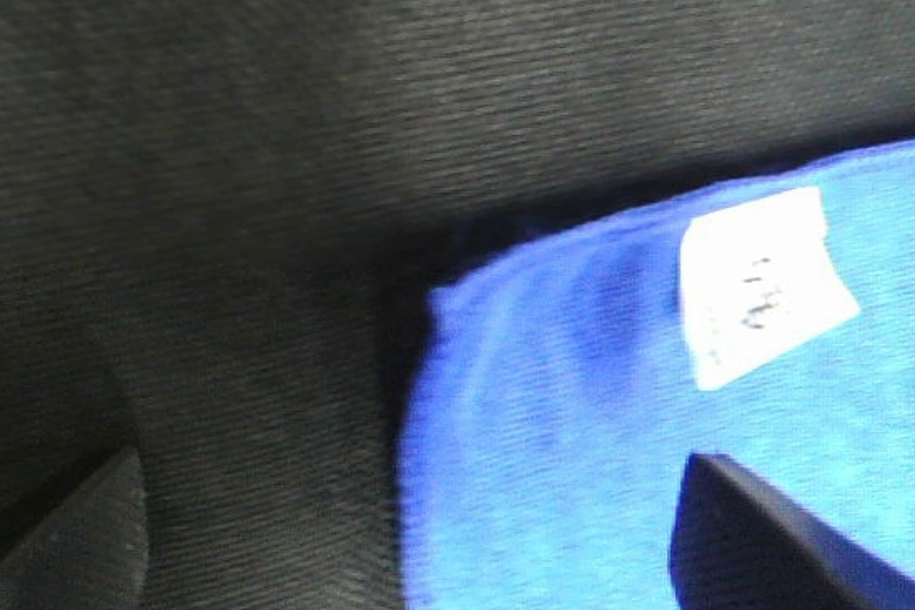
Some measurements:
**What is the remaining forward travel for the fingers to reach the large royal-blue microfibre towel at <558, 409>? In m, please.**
Estimated 0.024 meters.

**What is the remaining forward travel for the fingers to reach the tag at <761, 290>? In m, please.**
Estimated 0.037 meters.

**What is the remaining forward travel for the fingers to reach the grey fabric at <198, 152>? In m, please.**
Estimated 0.014 meters.

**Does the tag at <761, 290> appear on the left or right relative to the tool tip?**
Right for the tag at <761, 290>.

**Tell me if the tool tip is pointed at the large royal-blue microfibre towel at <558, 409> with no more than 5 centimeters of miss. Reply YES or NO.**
YES

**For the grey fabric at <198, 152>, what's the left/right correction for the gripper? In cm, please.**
Approximately 3.0 centimeters left.

